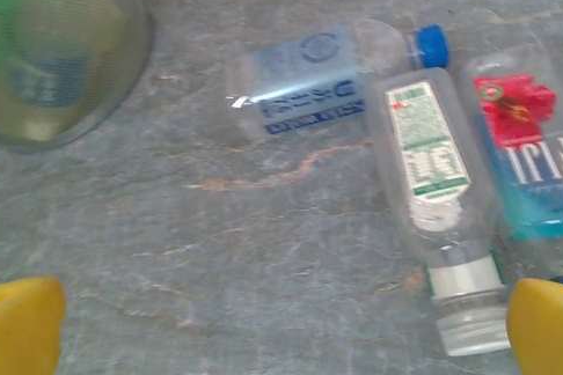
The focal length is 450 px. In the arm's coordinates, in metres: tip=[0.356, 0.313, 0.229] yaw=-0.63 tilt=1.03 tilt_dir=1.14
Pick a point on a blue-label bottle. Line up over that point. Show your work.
Blue-label bottle: at (316, 82)
Where the gripper would land: (398, 364)
Gap right in the image ≈ -0.027 m
Gap up in the image ≈ 0.170 m
Image right, in the arm's axes = (cos(yaw), sin(yaw)) = (cos(-0.63), sin(-0.63)) = (0.808, -0.589)
Image up, in the arm's axes = (-sin(yaw), cos(yaw)) = (0.589, 0.808)
Move = gap right · image right + gap up · image up = -0.027 · (0.808, -0.589) + 0.170 · (0.589, 0.808) = (0.078, 0.153) m
New position = tip + move = (0.356, 0.313) + (0.078, 0.153) = (0.434, 0.466) m
Distance to move = √(0.078² + 0.153²) = 0.172 m
Lined up before moving (within 0.02 m)? 0.172 ≥ 0.02, so no
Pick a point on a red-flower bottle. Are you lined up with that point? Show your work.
Red-flower bottle: at (536, 157)
Where the gripper would land: (398, 364)
Gap right in the image ≈ 0.092 m
Gap up in the image ≈ 0.096 m
Image right, in the arm's axes = (cos(yaw), sin(yaw)) = (cos(-0.63), sin(-0.63)) = (0.808, -0.589)
Image up, in the arm's axes = (-sin(yaw), cos(yaw)) = (0.589, 0.808)
Move = gap right · image right + gap up · image up = 0.092 · (0.808, -0.589) + 0.096 · (0.589, 0.808) = (0.131, 0.023) m
New position = tip + move = (0.356, 0.313) + (0.131, 0.023) = (0.487, 0.336) m
Distance to move = √(0.131² + 0.023²) = 0.133 m
Lined up (within 0.02 m)? 0.133 ≥ 0.02, so no
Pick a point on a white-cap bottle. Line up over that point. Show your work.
White-cap bottle: at (432, 170)
Where the gripper would land: (398, 364)
Gap right in the image ≈ 0.036 m
Gap up in the image ≈ 0.093 m
Image right, in the arm's axes = (cos(yaw), sin(yaw)) = (cos(-0.63), sin(-0.63)) = (0.808, -0.589)
Image up, in the arm's axes = (-sin(yaw), cos(yaw)) = (0.589, 0.808)
Move = gap right · image right + gap up · image up = 0.036 · (0.808, -0.589) + 0.093 · (0.589, 0.808) = (0.084, 0.054) m
New position = tip + move = (0.356, 0.313) + (0.084, 0.054) = (0.440, 0.367) m
Distance to move = √(0.084² + 0.054²) = 0.100 m
Lined up before moving (within 0.02 m)? 0.100 ≥ 0.02, so no
